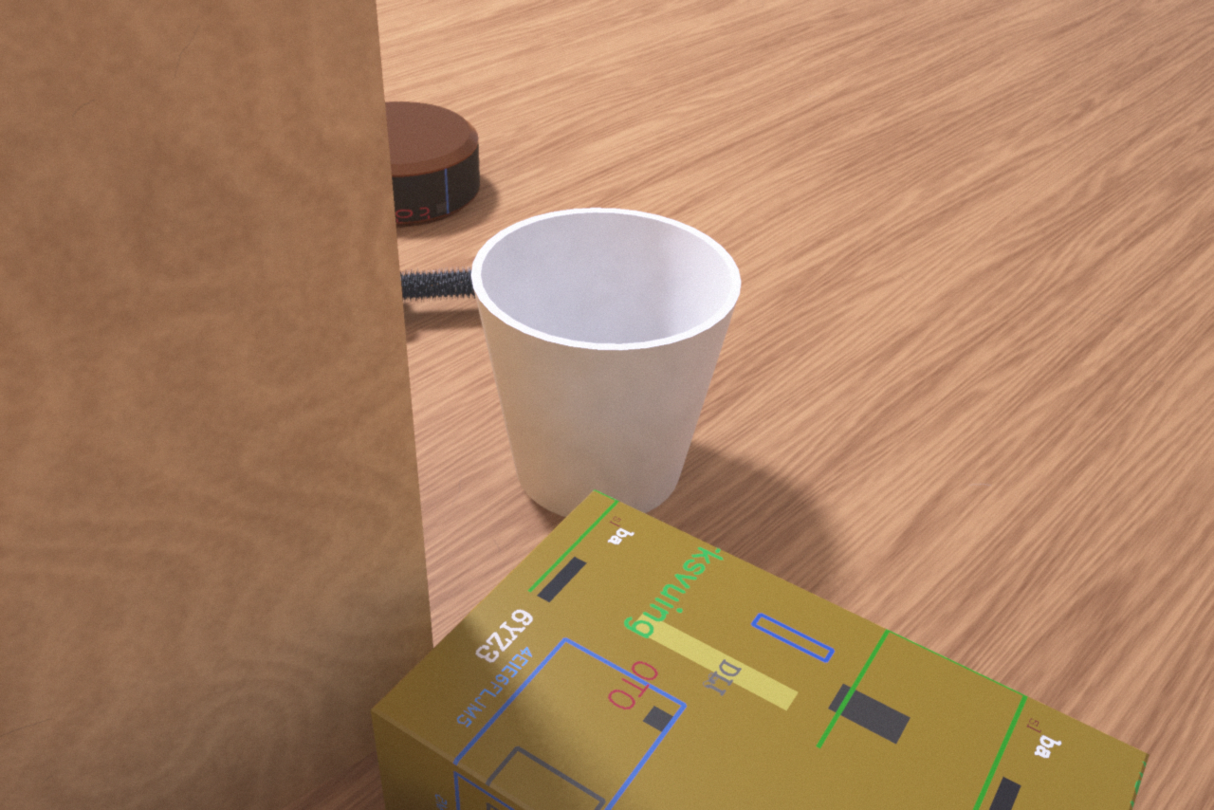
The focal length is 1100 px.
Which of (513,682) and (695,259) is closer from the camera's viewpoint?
(513,682)

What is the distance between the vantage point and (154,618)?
9.53 inches

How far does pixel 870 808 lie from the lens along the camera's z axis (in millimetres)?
249

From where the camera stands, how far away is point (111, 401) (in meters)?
0.208

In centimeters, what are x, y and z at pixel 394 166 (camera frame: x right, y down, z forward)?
(-10.5, -11.7, 54.3)

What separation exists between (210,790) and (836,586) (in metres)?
0.209

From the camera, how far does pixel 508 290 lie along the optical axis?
39.8cm

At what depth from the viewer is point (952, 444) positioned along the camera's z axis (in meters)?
0.444

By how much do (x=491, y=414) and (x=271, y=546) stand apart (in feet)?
0.648

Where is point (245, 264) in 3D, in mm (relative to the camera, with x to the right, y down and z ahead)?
(-70, -27, 213)

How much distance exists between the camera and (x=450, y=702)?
26.7cm

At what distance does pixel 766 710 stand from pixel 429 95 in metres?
0.530

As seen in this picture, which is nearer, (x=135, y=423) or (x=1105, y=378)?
(x=135, y=423)

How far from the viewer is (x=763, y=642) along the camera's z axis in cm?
28.5

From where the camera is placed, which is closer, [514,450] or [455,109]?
[514,450]

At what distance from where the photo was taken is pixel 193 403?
0.221m

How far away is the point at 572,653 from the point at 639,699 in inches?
0.85
